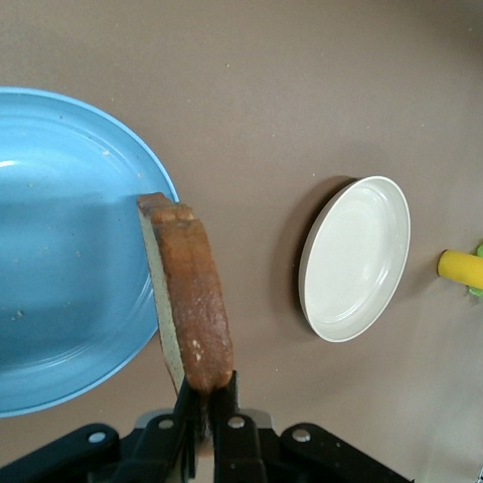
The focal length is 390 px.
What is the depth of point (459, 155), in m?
0.60
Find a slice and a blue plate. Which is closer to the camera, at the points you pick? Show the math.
Slice: at (192, 317), depth ≈ 13.5 cm
Blue plate: at (31, 296), depth ≈ 25.1 cm
Comparison: 13.5 < 25.1
Closer: slice
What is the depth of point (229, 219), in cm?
34.9
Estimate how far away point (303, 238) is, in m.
0.42
